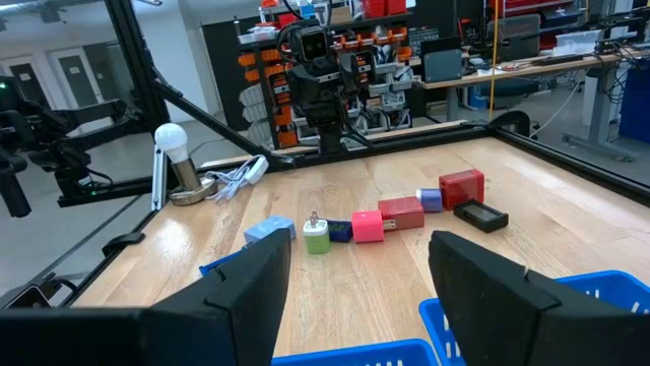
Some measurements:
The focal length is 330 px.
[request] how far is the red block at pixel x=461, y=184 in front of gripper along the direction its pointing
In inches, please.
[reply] 13 inches.
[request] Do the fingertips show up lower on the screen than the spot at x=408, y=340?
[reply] No.
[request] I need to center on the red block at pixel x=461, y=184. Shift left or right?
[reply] Right.
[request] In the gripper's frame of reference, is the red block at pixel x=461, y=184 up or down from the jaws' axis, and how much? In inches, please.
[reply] 4 inches down.
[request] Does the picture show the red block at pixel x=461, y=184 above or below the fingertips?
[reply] Above.
